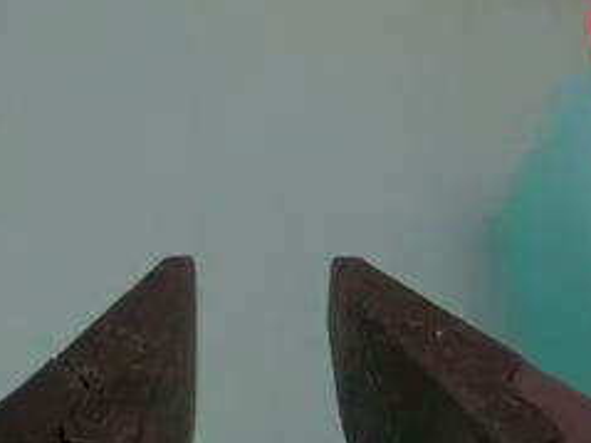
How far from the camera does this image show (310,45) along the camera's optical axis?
0.926 feet

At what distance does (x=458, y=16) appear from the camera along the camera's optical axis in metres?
0.314

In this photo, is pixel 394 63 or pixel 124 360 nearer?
pixel 124 360

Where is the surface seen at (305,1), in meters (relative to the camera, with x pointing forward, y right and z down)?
(0.293, 0.003, -0.081)

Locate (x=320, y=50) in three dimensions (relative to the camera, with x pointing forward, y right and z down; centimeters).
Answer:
(28.2, 0.8, -6.0)

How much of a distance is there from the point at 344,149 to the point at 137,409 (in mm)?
202

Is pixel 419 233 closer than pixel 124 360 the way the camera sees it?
No

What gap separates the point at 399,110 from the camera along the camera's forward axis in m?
0.278

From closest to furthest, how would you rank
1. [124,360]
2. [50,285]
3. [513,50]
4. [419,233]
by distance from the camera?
1. [124,360]
2. [50,285]
3. [419,233]
4. [513,50]

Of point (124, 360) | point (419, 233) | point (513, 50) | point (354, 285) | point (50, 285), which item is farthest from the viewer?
point (513, 50)

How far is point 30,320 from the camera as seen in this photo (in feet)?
0.657

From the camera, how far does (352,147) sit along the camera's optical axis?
26.3 centimetres

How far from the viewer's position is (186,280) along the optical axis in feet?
0.320

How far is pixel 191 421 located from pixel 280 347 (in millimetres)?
124

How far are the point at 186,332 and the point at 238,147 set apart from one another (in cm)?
16.6

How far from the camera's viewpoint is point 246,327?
0.718ft

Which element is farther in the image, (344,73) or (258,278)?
(344,73)

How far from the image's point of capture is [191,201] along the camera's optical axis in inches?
9.20

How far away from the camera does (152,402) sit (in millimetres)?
68

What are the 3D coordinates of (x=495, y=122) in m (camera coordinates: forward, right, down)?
(0.289, 0.069, -0.035)

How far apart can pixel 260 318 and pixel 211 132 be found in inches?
2.47

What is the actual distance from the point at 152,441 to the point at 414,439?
0.086 feet

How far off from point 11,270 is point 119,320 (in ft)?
0.442
